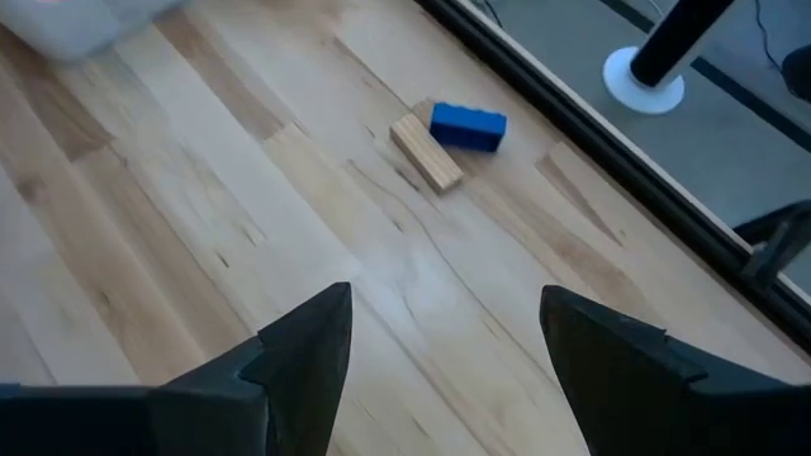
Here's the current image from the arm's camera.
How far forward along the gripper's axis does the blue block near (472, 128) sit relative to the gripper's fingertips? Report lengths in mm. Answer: About 260 mm
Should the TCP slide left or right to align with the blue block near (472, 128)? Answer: Right
